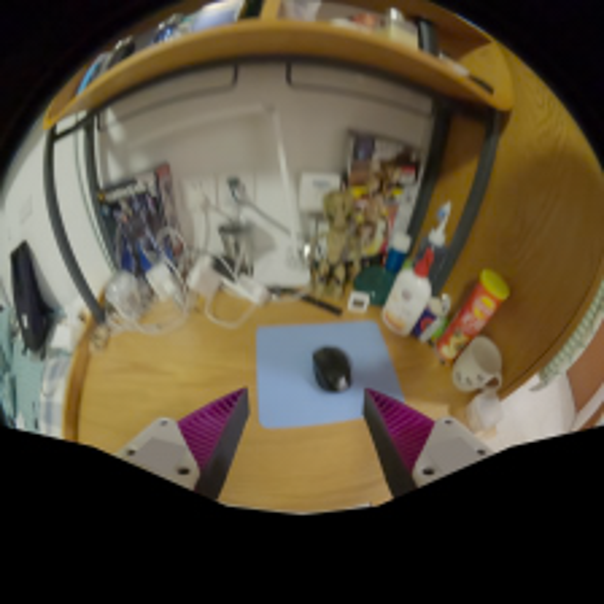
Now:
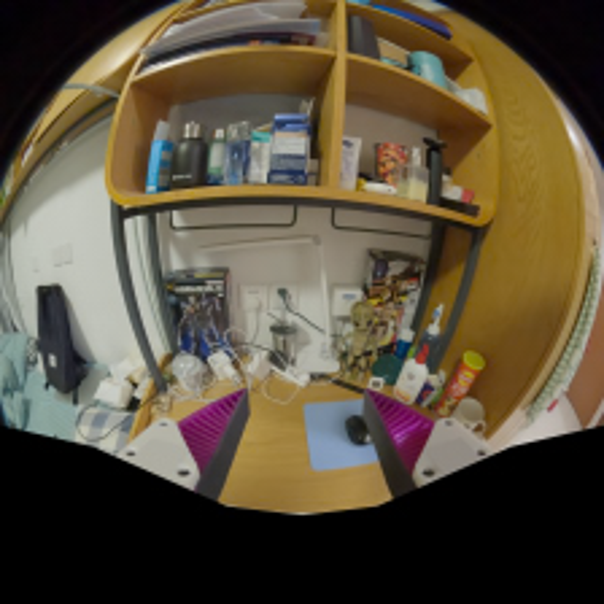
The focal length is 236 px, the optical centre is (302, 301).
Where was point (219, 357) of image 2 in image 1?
[158, 271]
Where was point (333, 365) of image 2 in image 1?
[301, 276]
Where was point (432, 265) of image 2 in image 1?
[435, 158]
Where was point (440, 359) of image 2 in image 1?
[445, 280]
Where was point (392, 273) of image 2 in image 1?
[380, 156]
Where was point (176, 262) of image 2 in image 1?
[114, 171]
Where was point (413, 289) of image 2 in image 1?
[410, 184]
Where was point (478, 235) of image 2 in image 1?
[495, 124]
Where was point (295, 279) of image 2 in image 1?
[249, 164]
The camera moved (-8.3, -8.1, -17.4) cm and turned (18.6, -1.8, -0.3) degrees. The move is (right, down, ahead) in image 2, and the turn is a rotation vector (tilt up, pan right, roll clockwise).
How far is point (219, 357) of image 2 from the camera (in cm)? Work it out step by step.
In image 1: (158, 271)
Lens distortion: too large to triangulate
Estimated depth ≈ 68.5 cm
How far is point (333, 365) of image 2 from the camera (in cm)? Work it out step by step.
In image 1: (301, 276)
Lens distortion: small
Corrected for the turn = (301, 276) rotated by (-18.6, 1.8, 0.3) degrees = (308, 354)
Disparity in x = 308 - 333 = -25 px
Pixels from centre = 308 - 302 = 6 px
Depth = (focal length · move right - pixels from centre · move ahead) / disparity = (236 · (-8.3) - 6 · (-17.4)) / (-25) = (-1958.8 - (-104.4)) / (-25) = -1854.4 / (-25) = 74.2 cm
